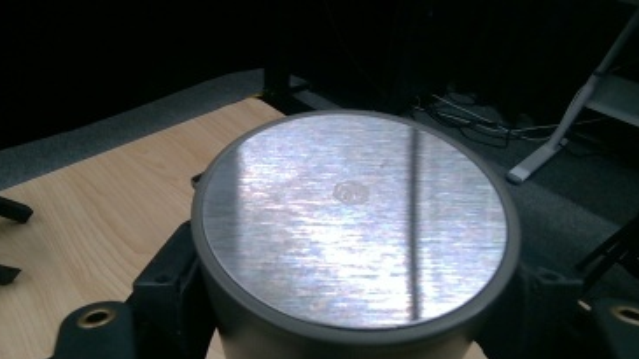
Estimate the width of the brushed metal lid: is it above 10 cm? no
how far and which way, in camera directions (left/right, up/down, forward/back), is the brushed metal lid at [349, 211] from the metal-lidded canister at [358, 235]? left: 0.1 cm, up: 0.4 cm, forward: 0.4 cm
